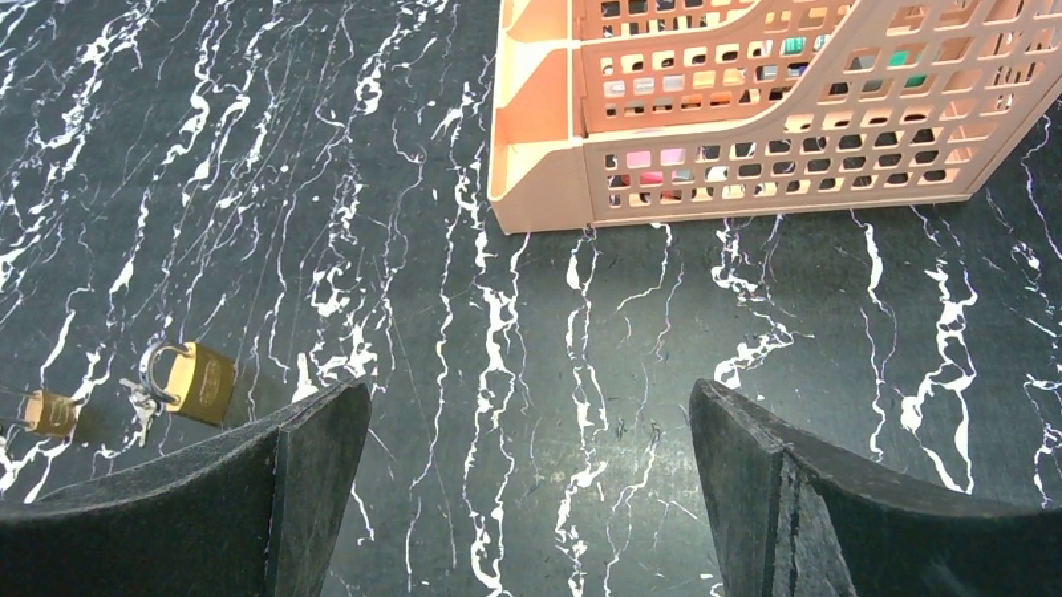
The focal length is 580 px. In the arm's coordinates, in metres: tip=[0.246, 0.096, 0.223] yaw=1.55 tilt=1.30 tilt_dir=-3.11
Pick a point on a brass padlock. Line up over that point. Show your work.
Brass padlock: pixel (193, 397)
Going straight down, the gripper lands at: (602, 499)
Gap right in the picture ≈ -0.263 m
Gap up in the picture ≈ 0.066 m
Picture right, in the arm's axes = (cos(yaw), sin(yaw)) = (cos(1.55), sin(1.55)) = (0.021, 1.000)
Picture up, in the arm's axes = (-sin(yaw), cos(yaw)) = (-1.000, 0.021)
Move = gap right × picture right + gap up × picture up = -0.263 × (0.021, 1.000) + 0.066 × (-1.000, 0.021) = (-0.072, -0.262) m
New position = tip + move = (0.246, 0.096) + (-0.072, -0.262) = (0.174, -0.166) m
Distance to move = √((-0.072)² + (-0.262)²) = 0.272 m
Lined up already (within 0.02 m)? 0.272 ≥ 0.02, so no
